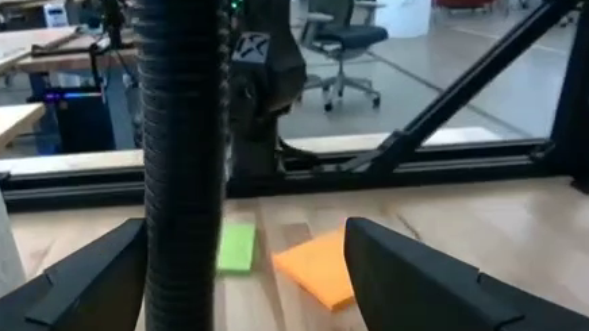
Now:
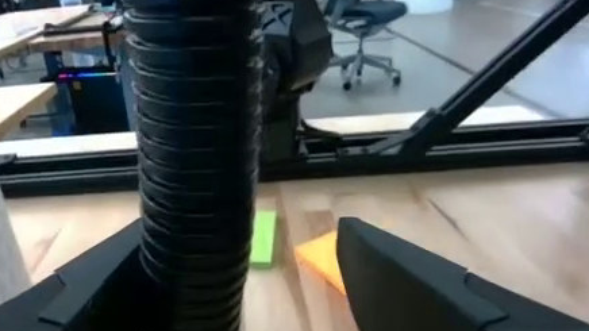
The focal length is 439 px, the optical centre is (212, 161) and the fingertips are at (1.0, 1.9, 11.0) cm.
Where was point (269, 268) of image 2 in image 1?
[248, 275]
